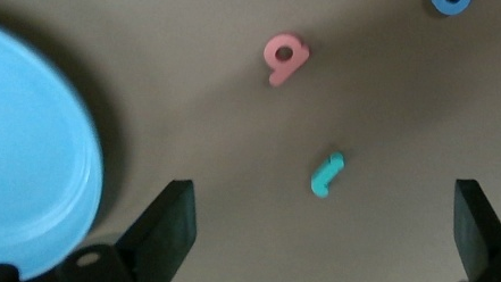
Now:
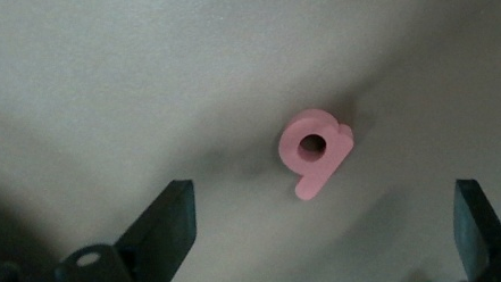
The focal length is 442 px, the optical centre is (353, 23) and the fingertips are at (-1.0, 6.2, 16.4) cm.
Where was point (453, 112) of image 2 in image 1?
[373, 48]
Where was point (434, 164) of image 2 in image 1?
[360, 80]
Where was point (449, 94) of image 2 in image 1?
[372, 37]
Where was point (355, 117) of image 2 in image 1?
[312, 40]
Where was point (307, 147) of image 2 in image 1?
[281, 53]
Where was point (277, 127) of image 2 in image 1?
[264, 39]
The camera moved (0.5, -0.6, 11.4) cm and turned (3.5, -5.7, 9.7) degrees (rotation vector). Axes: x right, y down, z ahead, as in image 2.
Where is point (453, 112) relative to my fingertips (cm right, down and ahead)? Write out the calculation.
Same point in image 1: (373, 48)
Lens distortion: small
Without the rotation = (373, 48) rotated by (-3.5, 5.7, -9.7) degrees = (424, 68)
Disparity in y = 68 − 112 = -44 px
Pixels from centre = 68 − 23 = 45 px
Depth = (focal length × move down − pixels from centre × move ahead) / disparity = (442 × (-0.6) − 45 × 11.4) / (-44) = (-265.2 − 513) / (-44) = -778.2 / (-44) = 17.7 cm
Right of the camera = (x − centre x) × depth / focal length = (453 − 353) × 17.7 / 442 = 4.0 cm
Down from the camera = (y − centre y) × depth / focal length = (112 − 23) × 17.7 / 442 = 3.6 cm
From the fingertips = (right, down, depth) − fingertips = (4.0, 3.6, 17.7) − (-1.0, 6.2, 16.4) = (5.0, -2.6, 1.3) cm
Is that point where the fingertips would close? no
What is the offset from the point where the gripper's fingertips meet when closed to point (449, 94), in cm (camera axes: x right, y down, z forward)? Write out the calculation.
Same point in image 1: (372, 37)
Lens distortion: small
Without the rotation = (372, 37) rotated by (-3.5, 5.7, -9.7) degrees = (421, 57)
Disparity in y = 57 − 94 = -37 px
Pixels from centre = 57 − 23 = 34 px
Depth = (focal length × move down − pixels from centre × move ahead) / disparity = (442 × (-0.6) − 34 × 11.4) / (-37) = (-265.2 − 387.6) / (-37) = -652.8 / (-37) = 17.6 cm
Right of the camera = (x − centre x) × depth / focal length = (449 − 353) × 17.6 / 442 = 3.8 cm
Down from the camera = (y − centre y) × depth / focal length = (94 − 23) × 17.6 / 442 = 2.8 cm
From the fingertips = (right, down, depth) − fingertips = (3.8, 2.8, 17.6) − (-1.0, 6.2, 16.4) = (4.8, -3.4, 1.2) cm
Is that point where the fingertips would close? no
